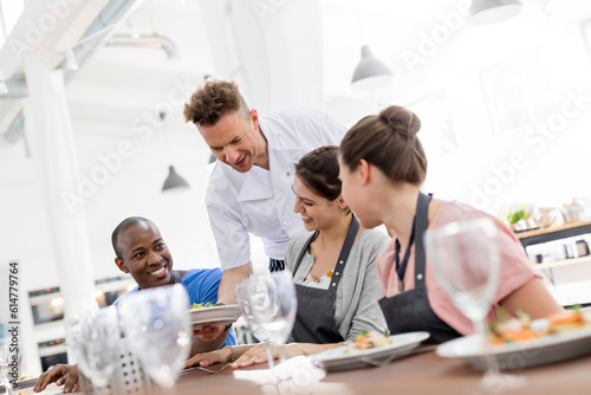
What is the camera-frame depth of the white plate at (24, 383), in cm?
273.8
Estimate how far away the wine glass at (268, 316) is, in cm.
112.0
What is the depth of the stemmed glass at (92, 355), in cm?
111.9
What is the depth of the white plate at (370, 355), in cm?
112.6
